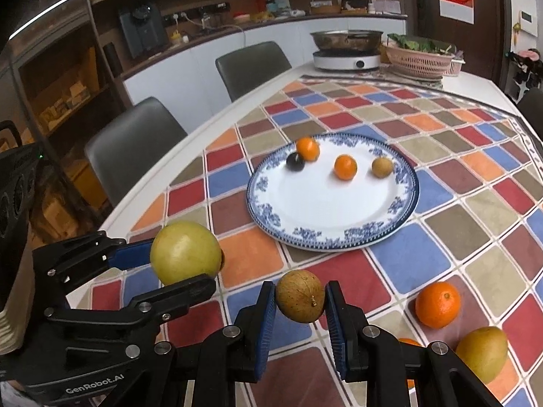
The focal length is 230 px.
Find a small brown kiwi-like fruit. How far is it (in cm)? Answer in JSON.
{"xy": [299, 291], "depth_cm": 10.7}
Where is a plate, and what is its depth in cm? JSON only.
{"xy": [310, 210], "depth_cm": 27.1}
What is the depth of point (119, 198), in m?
0.642
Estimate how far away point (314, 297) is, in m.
0.108
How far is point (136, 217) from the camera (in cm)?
33.0
